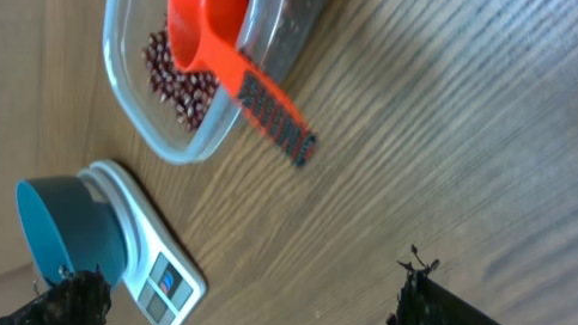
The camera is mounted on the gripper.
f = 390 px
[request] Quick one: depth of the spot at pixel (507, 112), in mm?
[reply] Roughly 178 mm.
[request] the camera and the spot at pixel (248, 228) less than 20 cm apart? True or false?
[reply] false
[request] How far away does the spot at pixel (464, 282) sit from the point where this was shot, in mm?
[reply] It's about 215 mm away.
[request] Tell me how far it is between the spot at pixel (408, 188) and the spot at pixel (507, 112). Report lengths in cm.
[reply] Straight line: 6.3 cm.
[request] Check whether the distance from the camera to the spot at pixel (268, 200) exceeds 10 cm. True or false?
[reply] true
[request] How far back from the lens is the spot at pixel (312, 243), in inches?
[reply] Close to 11.0 in.
